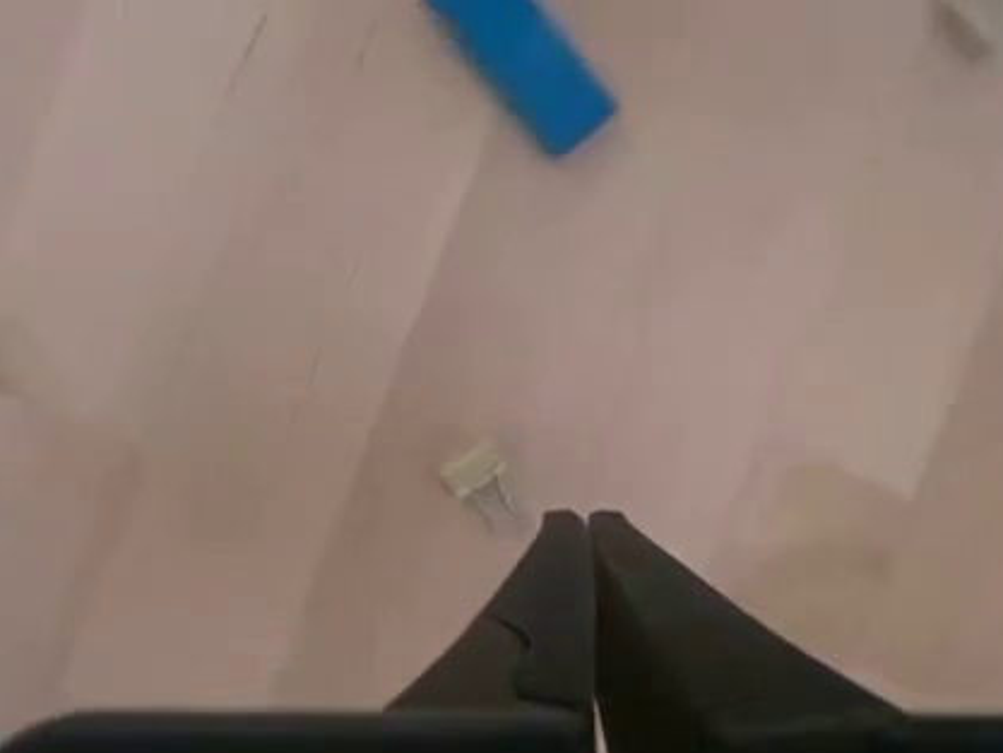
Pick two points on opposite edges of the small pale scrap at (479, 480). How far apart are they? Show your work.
Physical size ≈ 2.0 cm
Endpoints: (464, 452), (503, 521)
Apparent size = √((503 - 464)² + (521 - 452)²) = 79 px
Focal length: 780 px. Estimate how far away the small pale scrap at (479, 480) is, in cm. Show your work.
Depth = focal length · physical size / apparent size = 780 · 2.0 / 79 = 19.7 cm
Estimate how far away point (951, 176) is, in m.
0.20
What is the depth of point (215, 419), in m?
0.18
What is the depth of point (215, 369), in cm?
18.1
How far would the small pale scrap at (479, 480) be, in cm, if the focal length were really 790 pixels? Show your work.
Depth = focal length · physical size / apparent size = 790 · 2.0 / 79 = 20.0 cm
